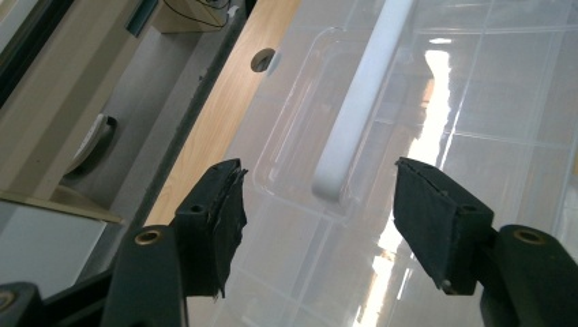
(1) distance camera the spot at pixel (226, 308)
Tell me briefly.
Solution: The spot at pixel (226, 308) has a depth from the camera of 358 mm.
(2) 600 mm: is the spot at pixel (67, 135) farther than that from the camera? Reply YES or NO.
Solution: YES.
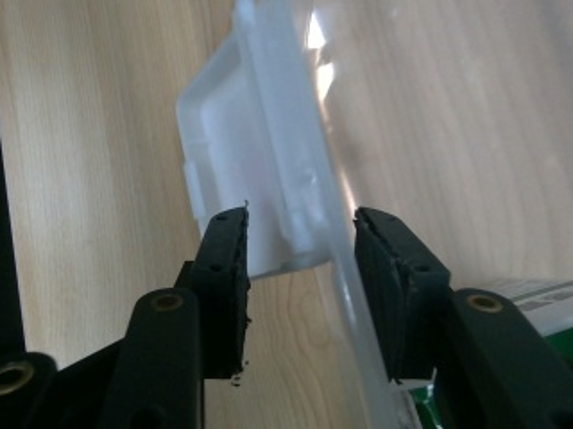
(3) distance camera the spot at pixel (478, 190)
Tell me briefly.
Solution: The spot at pixel (478, 190) has a depth from the camera of 187 mm.
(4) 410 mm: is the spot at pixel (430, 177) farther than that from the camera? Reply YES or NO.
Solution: NO.
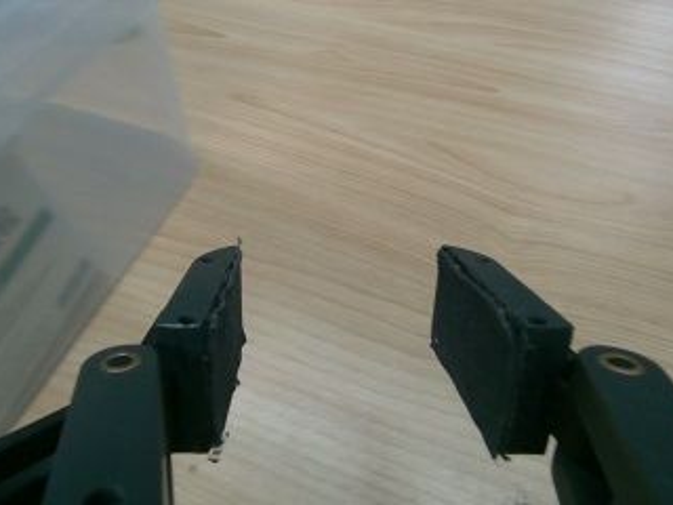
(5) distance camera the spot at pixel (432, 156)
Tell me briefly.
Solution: The spot at pixel (432, 156) has a depth from the camera of 239 mm.
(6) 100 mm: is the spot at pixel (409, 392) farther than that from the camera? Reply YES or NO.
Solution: YES.
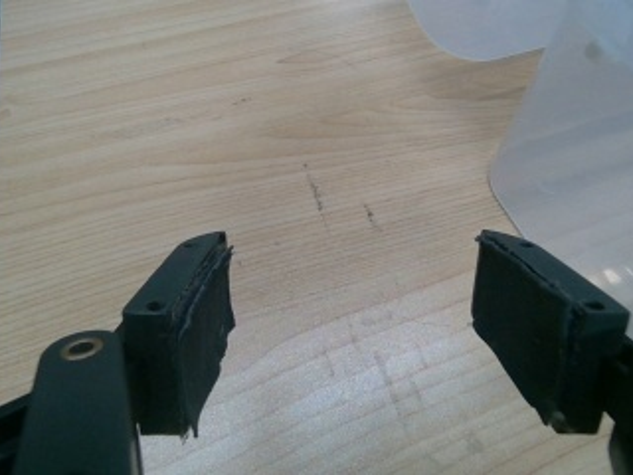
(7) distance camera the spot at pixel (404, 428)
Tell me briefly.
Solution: The spot at pixel (404, 428) has a depth from the camera of 155 mm.
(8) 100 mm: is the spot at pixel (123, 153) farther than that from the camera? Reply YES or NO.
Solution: YES.
